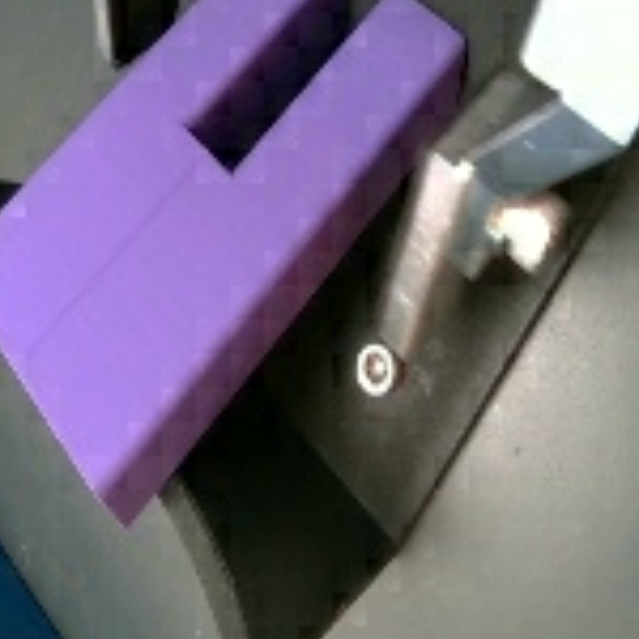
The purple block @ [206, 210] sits 0.130 m from the camera.
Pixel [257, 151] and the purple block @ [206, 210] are 0.014 m apart.
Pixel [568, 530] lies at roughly 0.159 m from the camera.
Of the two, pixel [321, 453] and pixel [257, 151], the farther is pixel [321, 453].
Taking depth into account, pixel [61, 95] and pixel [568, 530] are 0.183 m apart.
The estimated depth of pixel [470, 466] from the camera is 0.167 m.
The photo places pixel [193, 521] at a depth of 0.128 m.
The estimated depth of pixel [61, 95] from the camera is 0.221 m.
